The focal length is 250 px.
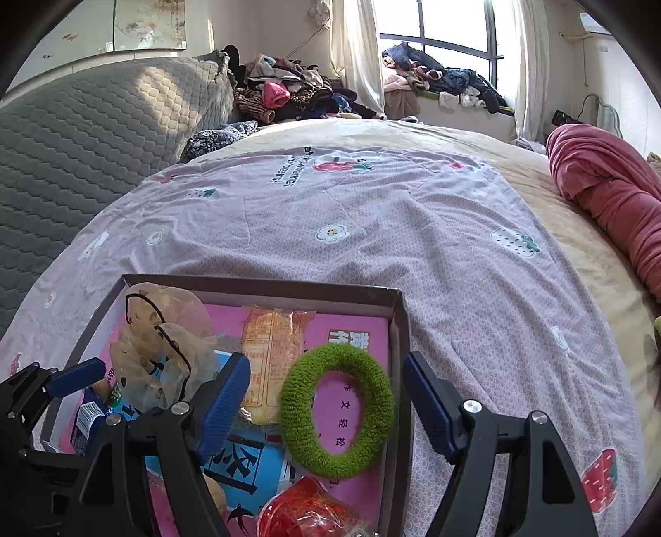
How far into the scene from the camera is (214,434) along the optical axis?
70 millimetres

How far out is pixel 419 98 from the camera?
176.5 centimetres

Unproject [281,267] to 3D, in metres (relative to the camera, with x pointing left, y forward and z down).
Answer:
(0.045, 0.244, -0.021)

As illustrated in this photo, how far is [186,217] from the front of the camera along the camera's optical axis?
13.83 inches

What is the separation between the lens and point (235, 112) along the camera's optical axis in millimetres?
1163

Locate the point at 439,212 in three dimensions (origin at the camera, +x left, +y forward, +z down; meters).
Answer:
(-0.150, 0.307, -0.103)

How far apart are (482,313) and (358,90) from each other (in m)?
2.156

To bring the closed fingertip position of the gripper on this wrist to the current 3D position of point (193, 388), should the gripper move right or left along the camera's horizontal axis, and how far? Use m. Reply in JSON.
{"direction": "left", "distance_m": 0.085}

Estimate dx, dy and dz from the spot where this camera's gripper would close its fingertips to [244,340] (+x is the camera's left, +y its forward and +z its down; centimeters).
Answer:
(5.8, 3.5, -0.1)

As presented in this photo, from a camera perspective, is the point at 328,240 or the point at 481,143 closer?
the point at 328,240

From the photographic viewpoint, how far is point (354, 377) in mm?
157

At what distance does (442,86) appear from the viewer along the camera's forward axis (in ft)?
5.401

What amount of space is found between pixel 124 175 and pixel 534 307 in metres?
1.045

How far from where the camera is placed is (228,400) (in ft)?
0.287

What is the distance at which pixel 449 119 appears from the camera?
182.8 centimetres

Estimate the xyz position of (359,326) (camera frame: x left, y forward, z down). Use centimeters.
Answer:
(-2.5, 19.6, 2.9)

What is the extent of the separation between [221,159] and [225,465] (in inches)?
28.44

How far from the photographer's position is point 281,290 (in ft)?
0.668

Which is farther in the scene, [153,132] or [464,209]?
[153,132]

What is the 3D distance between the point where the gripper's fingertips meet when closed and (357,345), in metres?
0.059

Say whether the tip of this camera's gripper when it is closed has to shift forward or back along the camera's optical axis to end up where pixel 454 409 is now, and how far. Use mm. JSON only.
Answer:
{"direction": "back", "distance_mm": 58}

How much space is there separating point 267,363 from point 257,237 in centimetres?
18.2

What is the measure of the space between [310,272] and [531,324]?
218 mm

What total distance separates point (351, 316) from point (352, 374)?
5.7cm

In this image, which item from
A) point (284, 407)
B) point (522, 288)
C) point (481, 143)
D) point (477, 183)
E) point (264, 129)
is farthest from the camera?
point (264, 129)

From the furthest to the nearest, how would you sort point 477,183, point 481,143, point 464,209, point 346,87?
1. point 346,87
2. point 481,143
3. point 477,183
4. point 464,209

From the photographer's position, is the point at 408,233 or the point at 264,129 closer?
the point at 408,233
